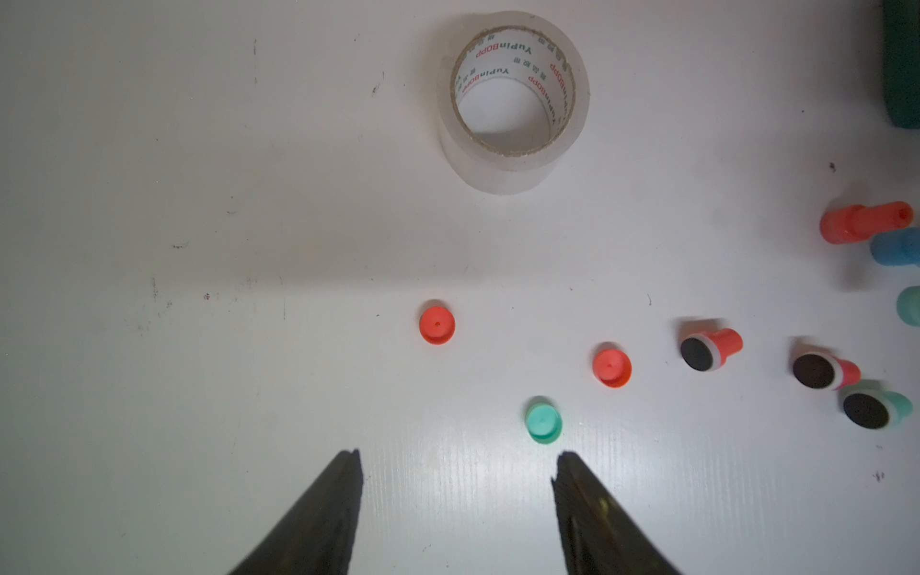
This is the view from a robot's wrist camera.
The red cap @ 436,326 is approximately 2.6 cm in width.
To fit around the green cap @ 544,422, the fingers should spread 2.6 cm.
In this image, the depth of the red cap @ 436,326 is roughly 23.8 cm.
